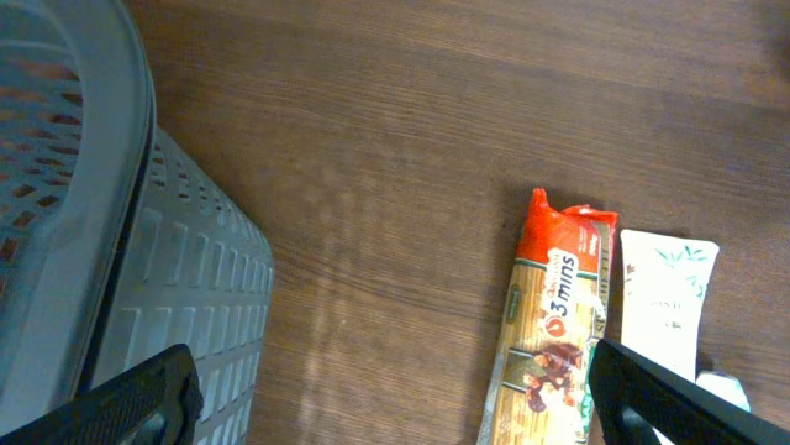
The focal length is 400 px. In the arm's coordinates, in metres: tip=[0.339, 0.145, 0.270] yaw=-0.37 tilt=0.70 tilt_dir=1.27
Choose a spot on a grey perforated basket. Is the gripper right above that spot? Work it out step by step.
Grey perforated basket: at (114, 197)
Where the gripper would land: (411, 333)
Offset right in the picture ~ -0.063 m
Offset up in the picture ~ 0.037 m
Picture right, in the arm's axes = (cos(yaw), sin(yaw)) = (cos(-0.37), sin(-0.37)) = (0.932, -0.362)
Picture up, in the arm's axes = (-sin(yaw), cos(yaw)) = (0.362, 0.932)
Move = offset right * picture right + offset up * picture up = -0.063 * (0.932, -0.362) + 0.037 * (0.362, 0.932) = (-0.045, 0.057) m
Goal = tip + move = (0.339, 0.145) + (-0.045, 0.057) = (0.294, 0.202) m
Length of the move = sqrt((-0.045)**2 + 0.057**2) = 0.073 m
Lined up (within 0.02 m)? 0.073 >= 0.02, so no
